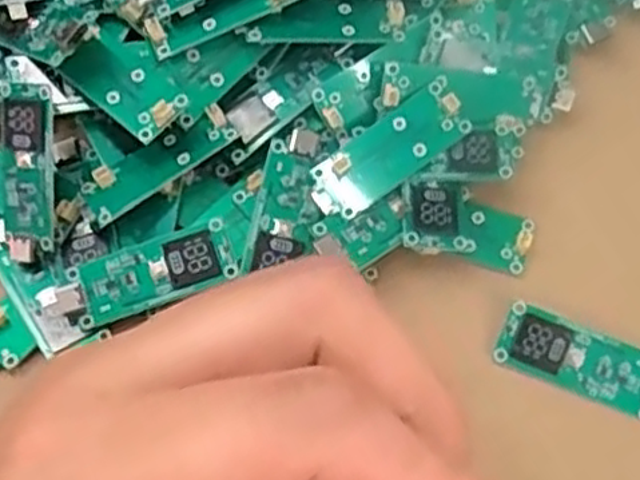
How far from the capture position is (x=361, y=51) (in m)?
0.265

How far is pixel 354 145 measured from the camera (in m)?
0.258

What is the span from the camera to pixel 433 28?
0.866 ft

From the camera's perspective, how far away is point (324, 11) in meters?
0.270

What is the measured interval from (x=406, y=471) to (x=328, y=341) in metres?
0.023

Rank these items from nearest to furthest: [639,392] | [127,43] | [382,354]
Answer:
[382,354] < [639,392] < [127,43]

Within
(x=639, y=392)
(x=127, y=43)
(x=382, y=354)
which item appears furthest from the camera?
(x=127, y=43)

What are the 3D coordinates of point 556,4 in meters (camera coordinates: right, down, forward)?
(0.079, -0.079, 0.286)

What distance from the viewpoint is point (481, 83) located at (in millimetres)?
264

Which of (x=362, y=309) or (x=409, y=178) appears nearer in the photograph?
(x=362, y=309)

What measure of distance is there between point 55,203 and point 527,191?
5.63 inches

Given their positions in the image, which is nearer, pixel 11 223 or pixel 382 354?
pixel 382 354

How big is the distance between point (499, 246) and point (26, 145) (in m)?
0.142

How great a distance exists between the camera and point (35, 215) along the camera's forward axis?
0.850 feet

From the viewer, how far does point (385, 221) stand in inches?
10.06

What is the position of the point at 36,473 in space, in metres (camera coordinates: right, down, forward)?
(-0.039, 0.032, 0.122)

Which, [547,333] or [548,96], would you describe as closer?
[547,333]

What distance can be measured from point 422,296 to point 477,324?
1.8 cm

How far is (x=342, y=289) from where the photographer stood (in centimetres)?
13.5

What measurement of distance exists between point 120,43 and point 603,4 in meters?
0.159

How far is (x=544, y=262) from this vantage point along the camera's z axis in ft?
0.861

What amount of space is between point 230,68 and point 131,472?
0.553ft

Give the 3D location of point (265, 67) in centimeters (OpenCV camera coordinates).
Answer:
(-1.7, -5.3, 27.0)
